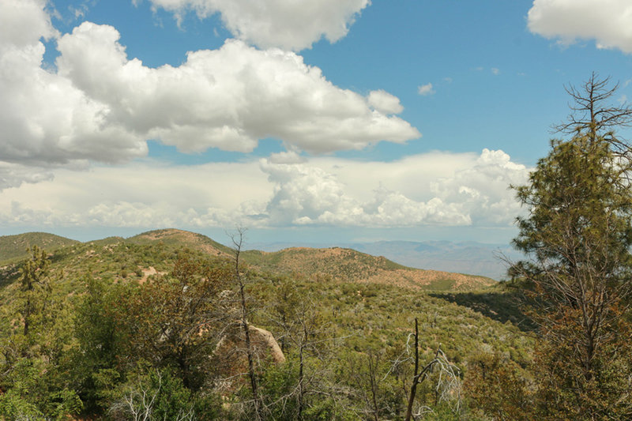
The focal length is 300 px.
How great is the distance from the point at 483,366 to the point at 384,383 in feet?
38.7

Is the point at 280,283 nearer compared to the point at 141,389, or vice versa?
the point at 141,389

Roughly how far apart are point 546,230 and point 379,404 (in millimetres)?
14881

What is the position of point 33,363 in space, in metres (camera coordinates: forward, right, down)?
(14.53, -13.80, 7.49)

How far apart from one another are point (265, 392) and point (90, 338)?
1074cm

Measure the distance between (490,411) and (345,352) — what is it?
394 inches

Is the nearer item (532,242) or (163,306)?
(163,306)

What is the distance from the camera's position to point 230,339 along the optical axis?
16.4 meters

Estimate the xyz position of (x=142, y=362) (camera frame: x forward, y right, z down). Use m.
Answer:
(14.77, -8.61, 7.57)

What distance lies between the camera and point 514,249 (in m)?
24.3

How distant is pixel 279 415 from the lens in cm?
1360

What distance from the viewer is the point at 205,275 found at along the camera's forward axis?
15977 millimetres

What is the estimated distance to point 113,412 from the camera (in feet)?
45.5

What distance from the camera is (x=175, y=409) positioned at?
12.9 m

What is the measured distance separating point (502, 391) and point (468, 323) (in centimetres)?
2876

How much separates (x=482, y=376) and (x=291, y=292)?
15.8m

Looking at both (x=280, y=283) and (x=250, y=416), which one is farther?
(x=280, y=283)

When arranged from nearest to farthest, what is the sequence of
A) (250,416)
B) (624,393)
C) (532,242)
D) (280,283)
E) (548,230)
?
(624,393), (250,416), (548,230), (532,242), (280,283)

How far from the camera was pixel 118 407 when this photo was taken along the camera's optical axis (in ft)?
41.9

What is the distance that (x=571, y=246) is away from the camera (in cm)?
1038

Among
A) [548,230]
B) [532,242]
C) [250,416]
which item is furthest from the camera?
[532,242]

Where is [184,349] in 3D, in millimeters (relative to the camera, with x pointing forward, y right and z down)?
(15383, -6804, 7193)

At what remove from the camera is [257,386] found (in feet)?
43.1
